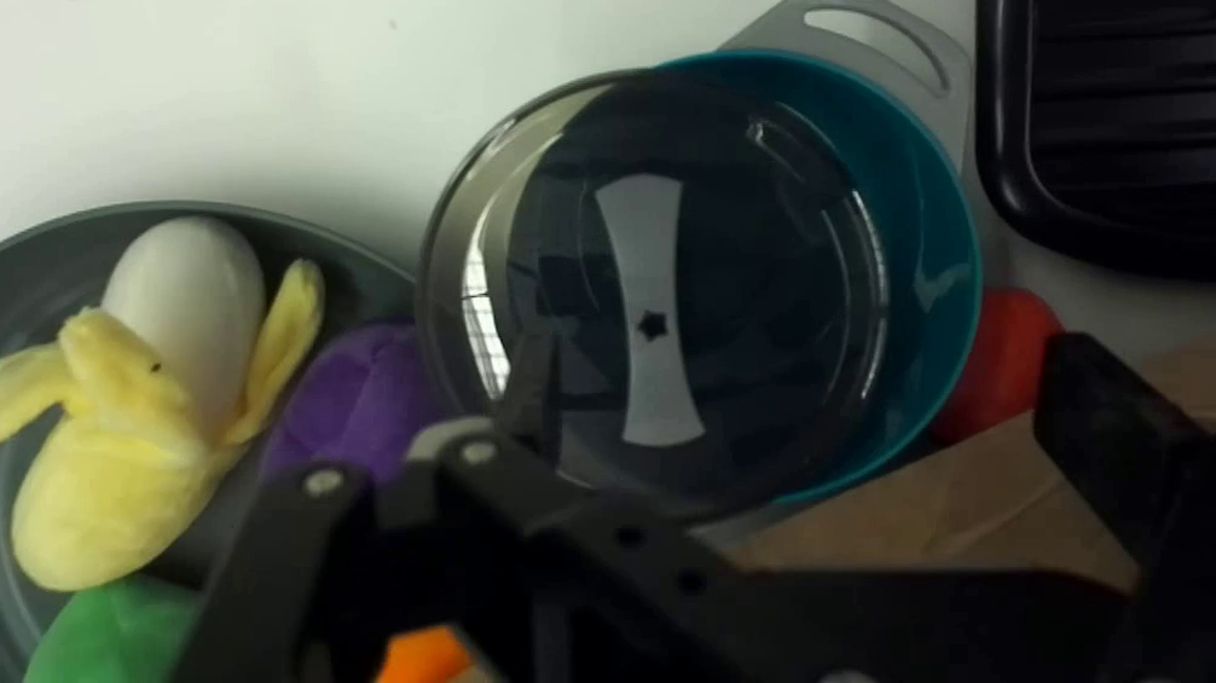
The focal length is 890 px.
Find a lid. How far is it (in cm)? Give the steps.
Position in the image: (654, 237)
Edge pixels: (436, 212), (878, 359)
Size in pixels = √((878 − 436)² + (359 − 212)²) = 466 px
True size ≈ 10.9 cm
Distance from the camera = focal length × true size ÷ size in pixels = 890 × 10.9 ÷ 466 = 20.8 cm
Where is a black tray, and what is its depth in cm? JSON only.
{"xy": [1186, 86], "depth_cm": 27.6}
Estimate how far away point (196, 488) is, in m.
0.264
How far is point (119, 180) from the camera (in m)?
0.302
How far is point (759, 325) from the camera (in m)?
0.205
